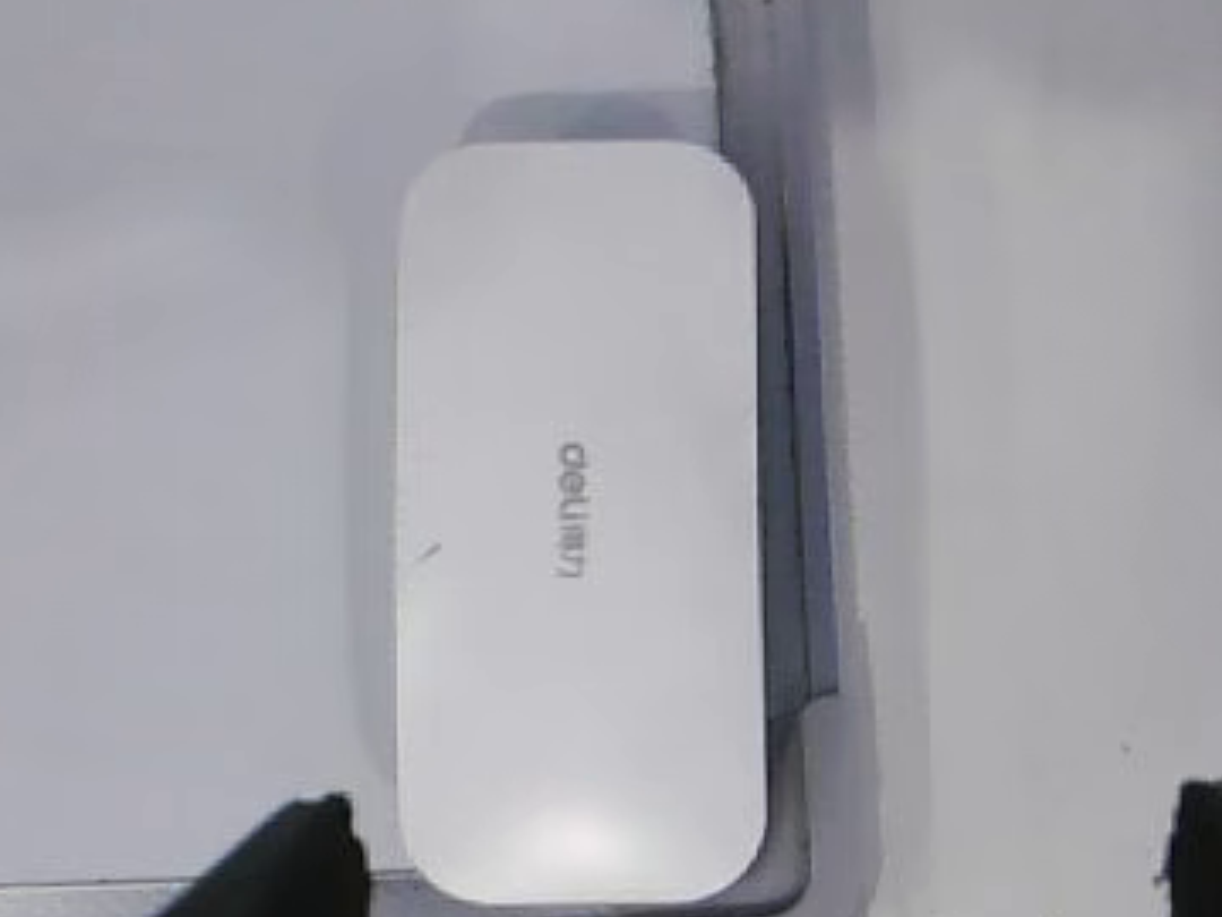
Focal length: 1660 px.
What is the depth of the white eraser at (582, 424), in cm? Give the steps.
Real span ≈ 12.8 cm
Endpoints: (582, 144), (582, 901)
Span in the image = 901 - 144 = 757 px
Distance from the camera = focal length · real span / span in the image = 1660 · 12.8 / 757 = 28.1 cm
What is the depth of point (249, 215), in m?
0.318
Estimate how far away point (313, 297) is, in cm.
31.7
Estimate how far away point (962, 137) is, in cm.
32.2
